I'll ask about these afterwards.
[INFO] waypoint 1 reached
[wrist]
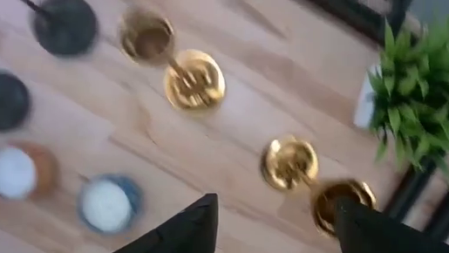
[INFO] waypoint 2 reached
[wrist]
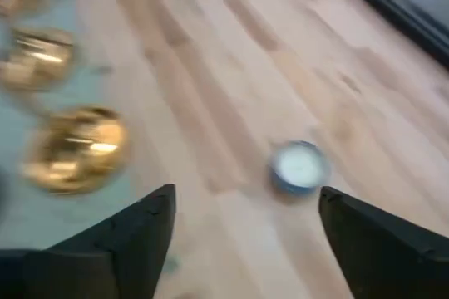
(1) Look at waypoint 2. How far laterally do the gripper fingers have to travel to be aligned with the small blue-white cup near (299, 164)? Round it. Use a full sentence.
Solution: To be in line with the small blue-white cup near (299, 164), the fingertips should slide 7 centimeters to the right.
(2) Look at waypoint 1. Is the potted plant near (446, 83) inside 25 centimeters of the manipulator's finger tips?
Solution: Yes.
